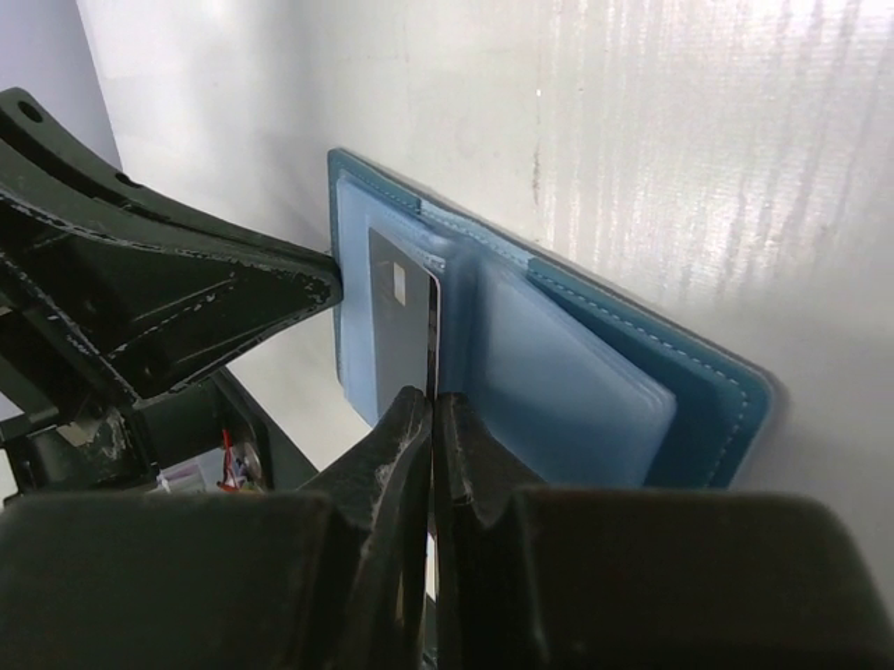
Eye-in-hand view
1. Looking at this image, is the card holder at (606, 397) placed to the right or the left of the dark grey credit card at (405, 286)?
Right.
2. Which way does the card holder at (606, 397) have to go in the picture to reach the dark grey credit card at (405, 286)? Up or down?
Up.
